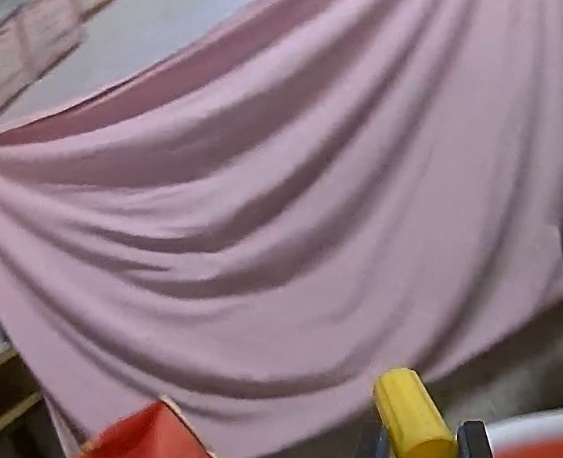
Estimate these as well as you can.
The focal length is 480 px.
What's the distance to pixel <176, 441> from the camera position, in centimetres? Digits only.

17.8

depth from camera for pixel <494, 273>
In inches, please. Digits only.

37.2

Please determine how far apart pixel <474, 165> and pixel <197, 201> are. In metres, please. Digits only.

0.609

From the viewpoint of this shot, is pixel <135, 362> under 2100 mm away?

yes

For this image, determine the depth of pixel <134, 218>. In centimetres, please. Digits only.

112.0

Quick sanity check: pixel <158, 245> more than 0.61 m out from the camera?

yes

